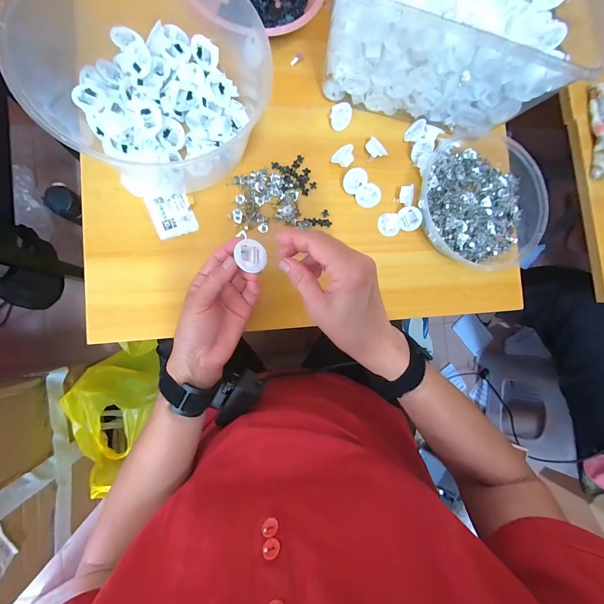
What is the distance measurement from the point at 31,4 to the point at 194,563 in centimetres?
50.0

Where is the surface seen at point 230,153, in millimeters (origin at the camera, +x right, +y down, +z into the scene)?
(-91, -190, 358)

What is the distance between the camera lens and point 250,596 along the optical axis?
0.18m

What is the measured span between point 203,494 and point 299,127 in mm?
443

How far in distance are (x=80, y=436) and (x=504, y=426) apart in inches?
43.50

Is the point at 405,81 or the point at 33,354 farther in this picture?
the point at 33,354

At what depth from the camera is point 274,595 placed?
0.18 meters

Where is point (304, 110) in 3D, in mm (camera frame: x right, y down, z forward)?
(3, -265, 388)

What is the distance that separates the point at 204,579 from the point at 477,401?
102.0cm

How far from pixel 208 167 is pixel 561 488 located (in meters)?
1.34

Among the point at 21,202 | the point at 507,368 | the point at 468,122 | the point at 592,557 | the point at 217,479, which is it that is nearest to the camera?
the point at 592,557

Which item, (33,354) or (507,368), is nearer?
(33,354)

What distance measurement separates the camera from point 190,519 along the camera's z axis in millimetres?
238

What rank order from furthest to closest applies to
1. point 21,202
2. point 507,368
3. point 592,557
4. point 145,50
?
point 507,368 → point 21,202 → point 145,50 → point 592,557

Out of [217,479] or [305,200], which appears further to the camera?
[305,200]

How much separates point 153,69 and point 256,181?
16.3 cm

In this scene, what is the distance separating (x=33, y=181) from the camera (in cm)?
75.0

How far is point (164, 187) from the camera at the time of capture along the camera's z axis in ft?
1.13

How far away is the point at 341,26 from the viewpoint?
0.29 meters

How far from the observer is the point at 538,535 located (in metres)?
0.21

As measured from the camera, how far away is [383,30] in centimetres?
28.5

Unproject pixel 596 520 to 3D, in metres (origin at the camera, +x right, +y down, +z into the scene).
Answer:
(0.874, 0.649, 0.832)

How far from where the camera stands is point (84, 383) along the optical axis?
22.65 inches
